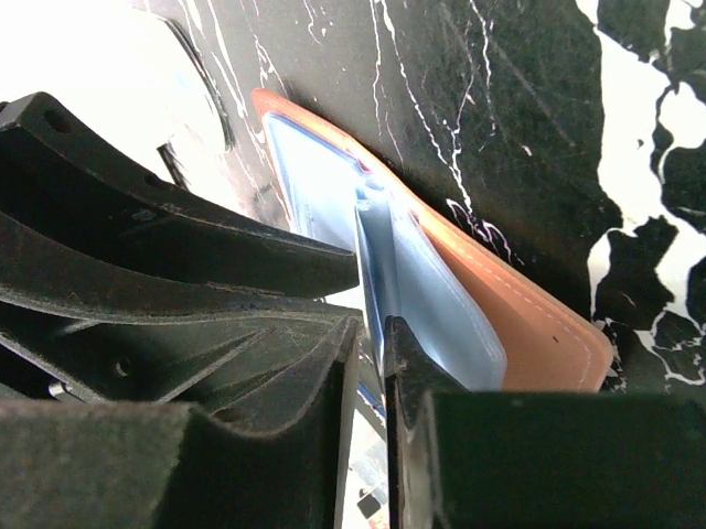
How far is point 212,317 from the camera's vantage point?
14.3 centimetres

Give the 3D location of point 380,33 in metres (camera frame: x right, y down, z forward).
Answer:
(0.007, -0.054, 0.112)

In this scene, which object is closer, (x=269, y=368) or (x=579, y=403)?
(x=579, y=403)

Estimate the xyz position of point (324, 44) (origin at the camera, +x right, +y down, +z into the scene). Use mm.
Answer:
(-8, -63, 137)

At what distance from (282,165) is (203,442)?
16.6cm

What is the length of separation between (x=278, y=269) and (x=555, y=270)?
0.109 m

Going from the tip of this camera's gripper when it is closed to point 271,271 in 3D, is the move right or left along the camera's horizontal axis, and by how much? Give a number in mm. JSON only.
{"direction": "left", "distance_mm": 35}

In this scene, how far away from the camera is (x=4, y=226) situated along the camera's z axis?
121 millimetres

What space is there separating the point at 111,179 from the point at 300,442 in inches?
5.06

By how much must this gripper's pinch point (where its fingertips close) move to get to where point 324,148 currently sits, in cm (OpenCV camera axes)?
(-1.4, -5.8, 1.3)

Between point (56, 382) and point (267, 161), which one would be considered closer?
point (56, 382)

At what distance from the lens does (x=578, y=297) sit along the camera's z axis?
98mm

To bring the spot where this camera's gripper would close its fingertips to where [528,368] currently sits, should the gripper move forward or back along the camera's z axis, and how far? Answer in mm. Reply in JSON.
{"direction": "back", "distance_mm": 33}

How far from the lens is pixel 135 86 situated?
57.2 cm

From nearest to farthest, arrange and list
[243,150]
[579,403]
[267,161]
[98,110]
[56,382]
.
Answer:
[579,403] → [56,382] → [267,161] → [243,150] → [98,110]

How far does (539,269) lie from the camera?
0.104 metres

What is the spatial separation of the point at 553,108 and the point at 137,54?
0.393 meters

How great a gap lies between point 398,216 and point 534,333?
0.051m

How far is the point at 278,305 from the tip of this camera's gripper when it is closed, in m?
0.029

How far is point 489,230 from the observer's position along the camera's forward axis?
0.114 meters

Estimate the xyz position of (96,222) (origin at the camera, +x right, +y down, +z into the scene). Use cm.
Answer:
(-8.4, -1.4, 16.4)

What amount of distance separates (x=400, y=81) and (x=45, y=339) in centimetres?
11.2

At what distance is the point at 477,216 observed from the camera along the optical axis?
0.378ft

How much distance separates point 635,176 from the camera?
0.237 ft

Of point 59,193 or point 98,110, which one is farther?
point 98,110

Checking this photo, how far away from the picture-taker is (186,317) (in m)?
0.138

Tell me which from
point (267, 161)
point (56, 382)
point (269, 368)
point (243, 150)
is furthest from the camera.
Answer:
point (243, 150)
